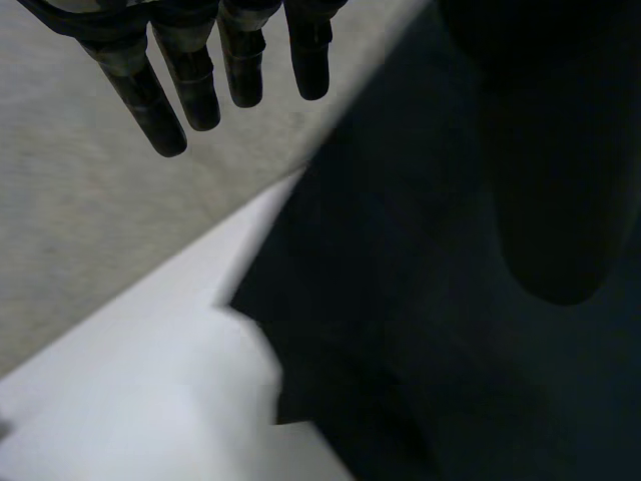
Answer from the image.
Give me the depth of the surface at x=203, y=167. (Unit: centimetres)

approximately 60cm

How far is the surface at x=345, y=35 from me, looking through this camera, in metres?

approximately 0.71m

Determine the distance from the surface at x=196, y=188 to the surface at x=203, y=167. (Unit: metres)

approximately 0.03m

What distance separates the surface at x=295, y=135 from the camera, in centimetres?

approximately 69cm

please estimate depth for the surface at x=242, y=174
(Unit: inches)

approximately 25in

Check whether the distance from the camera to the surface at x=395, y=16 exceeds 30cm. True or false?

true

